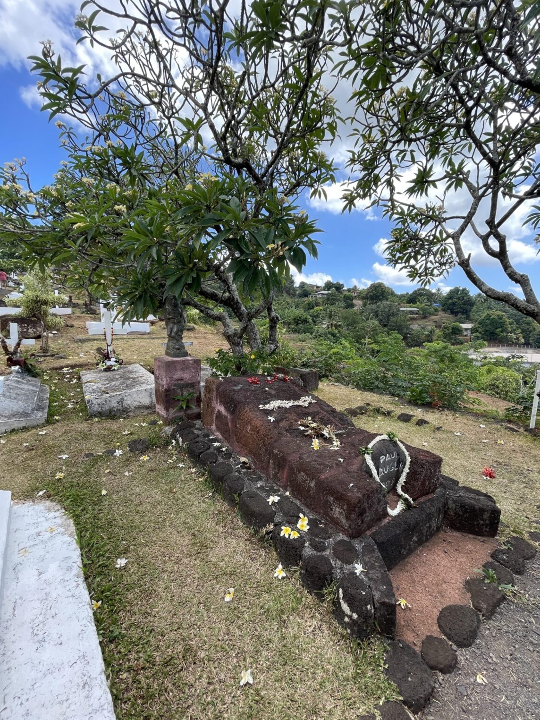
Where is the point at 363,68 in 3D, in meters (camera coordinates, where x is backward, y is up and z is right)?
(-2.80, 2.59, 0.83)

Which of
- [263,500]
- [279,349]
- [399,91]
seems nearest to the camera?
[263,500]

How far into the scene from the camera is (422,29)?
2700 millimetres

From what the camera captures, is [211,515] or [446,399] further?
[446,399]

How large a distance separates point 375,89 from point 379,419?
3901 mm

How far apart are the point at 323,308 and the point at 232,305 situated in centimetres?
2981

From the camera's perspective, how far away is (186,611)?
161cm

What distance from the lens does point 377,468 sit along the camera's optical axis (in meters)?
2.11

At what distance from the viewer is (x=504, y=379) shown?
26.9ft

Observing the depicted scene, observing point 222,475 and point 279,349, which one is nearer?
point 222,475

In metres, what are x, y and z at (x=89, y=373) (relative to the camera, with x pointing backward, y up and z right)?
(-5.46, -0.24, -3.18)

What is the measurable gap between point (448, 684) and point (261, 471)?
1592 mm

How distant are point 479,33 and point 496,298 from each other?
214 cm

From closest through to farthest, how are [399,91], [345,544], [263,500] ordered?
1. [345,544]
2. [263,500]
3. [399,91]

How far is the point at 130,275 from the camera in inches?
137

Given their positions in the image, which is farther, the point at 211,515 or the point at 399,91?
the point at 399,91

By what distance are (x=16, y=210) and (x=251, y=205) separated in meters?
2.44

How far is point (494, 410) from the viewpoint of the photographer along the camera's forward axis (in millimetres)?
5633

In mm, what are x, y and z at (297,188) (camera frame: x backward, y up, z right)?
(-4429, 2424, 387)

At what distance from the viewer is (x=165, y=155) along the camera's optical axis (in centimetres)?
409

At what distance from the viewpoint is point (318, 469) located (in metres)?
2.11

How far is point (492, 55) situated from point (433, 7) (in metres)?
0.63

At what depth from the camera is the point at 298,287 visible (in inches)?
2536
